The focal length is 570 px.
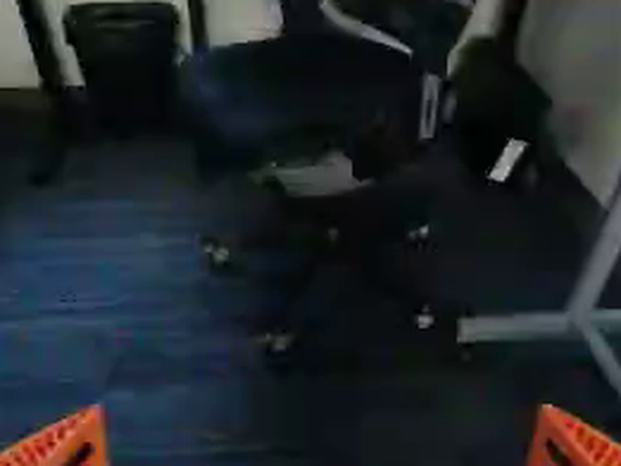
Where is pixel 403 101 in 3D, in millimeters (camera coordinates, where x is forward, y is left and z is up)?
(1071, -169, 238)

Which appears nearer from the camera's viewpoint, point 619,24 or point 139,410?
point 139,410

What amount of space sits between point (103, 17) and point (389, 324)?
4.682 feet

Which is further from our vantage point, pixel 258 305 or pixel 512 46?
pixel 512 46

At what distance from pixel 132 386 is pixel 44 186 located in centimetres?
93.9

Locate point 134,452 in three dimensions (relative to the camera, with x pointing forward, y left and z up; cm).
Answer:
(106.8, 34.6, -43.2)

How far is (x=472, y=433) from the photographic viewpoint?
1.113m

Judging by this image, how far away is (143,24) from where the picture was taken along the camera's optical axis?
1.955 meters

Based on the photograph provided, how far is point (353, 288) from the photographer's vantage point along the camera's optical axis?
1.466 meters

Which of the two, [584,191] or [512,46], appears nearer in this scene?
[584,191]

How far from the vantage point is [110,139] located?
211.6 cm

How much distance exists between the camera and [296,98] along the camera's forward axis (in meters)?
1.101

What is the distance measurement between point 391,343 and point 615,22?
1.095 m

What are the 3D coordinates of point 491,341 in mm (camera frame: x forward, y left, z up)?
(1317, -425, -258)

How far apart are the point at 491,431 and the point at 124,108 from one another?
1665 millimetres

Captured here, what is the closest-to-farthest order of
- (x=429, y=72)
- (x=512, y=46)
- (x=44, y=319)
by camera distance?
1. (x=429, y=72)
2. (x=44, y=319)
3. (x=512, y=46)

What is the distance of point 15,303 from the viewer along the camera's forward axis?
140.4 centimetres

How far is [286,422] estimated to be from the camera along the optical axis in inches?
44.53

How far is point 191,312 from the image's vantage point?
1386 mm

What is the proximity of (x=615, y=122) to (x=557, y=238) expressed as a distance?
1.140 feet

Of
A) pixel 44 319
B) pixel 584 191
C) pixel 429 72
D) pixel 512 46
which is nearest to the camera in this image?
pixel 429 72

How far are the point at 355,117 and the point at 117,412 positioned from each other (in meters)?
0.766

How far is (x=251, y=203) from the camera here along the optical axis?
179.2 cm
